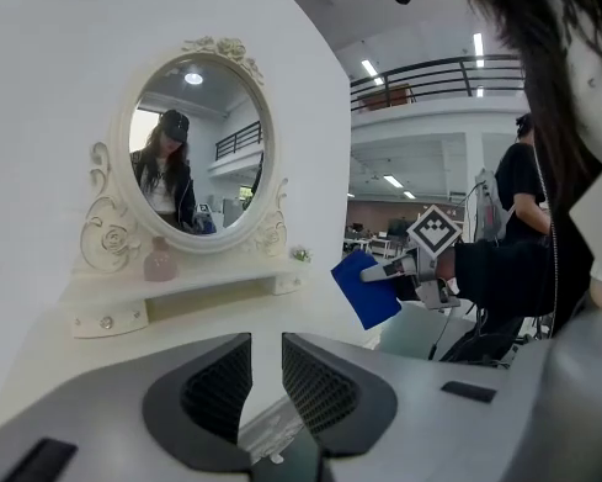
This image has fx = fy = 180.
the spot at (229, 343) vs the spot at (361, 311), which is further away
a) the spot at (229, 343)
b) the spot at (361, 311)
Answer:
b
the spot at (223, 83) vs the spot at (381, 151), which is further away
a) the spot at (223, 83)
b) the spot at (381, 151)
Answer:
b
the spot at (150, 349) vs the spot at (245, 218), which is further away
a) the spot at (245, 218)
b) the spot at (150, 349)
Answer:
a
What's the depth to the spot at (159, 116)?
a) 35.2 cm
b) 54.5 cm
Answer:
a
